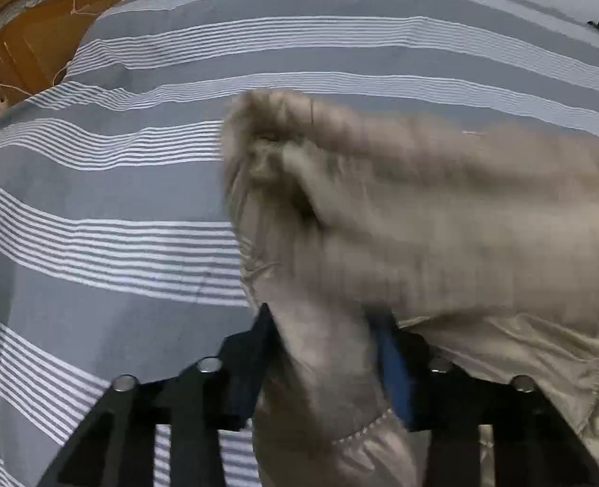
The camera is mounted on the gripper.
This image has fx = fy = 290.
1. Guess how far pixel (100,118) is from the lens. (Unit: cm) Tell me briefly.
Roughly 42.1 cm.
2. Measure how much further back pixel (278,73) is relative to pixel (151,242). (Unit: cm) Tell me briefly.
About 20.9 cm.
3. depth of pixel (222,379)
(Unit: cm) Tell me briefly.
Depth: 7.2 cm.
